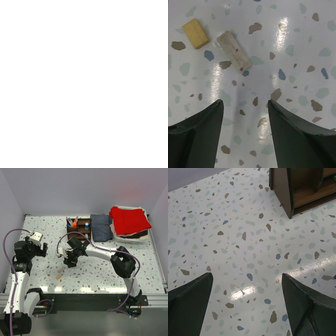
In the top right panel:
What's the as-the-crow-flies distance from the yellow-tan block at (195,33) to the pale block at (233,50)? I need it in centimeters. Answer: ~5 centimeters
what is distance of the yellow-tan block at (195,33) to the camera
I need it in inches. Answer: ~7 inches
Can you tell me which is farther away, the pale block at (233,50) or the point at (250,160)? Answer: the point at (250,160)
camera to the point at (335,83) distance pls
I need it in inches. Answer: ~8 inches
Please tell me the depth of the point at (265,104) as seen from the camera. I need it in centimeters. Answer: ~20 centimeters
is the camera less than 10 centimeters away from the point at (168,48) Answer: no
